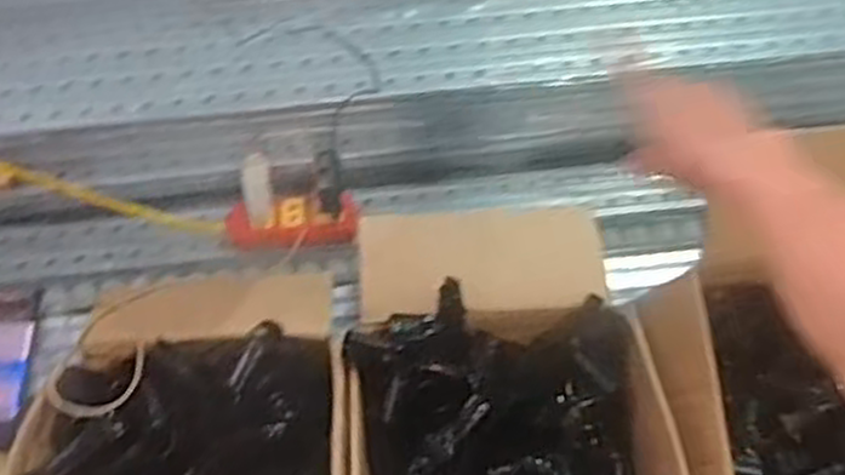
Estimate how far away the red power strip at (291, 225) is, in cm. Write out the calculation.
Opposite edges: (223, 226), (359, 219)
Physical size ≈ 16.8 cm
Apparent size = √((359 - 223)² + (226 - 219)²) = 136 px
Focal length ≈ 960 px
Distance from the camera = focal length · physical size / apparent size = 960 · 16.8 / 136 = 118.6 cm
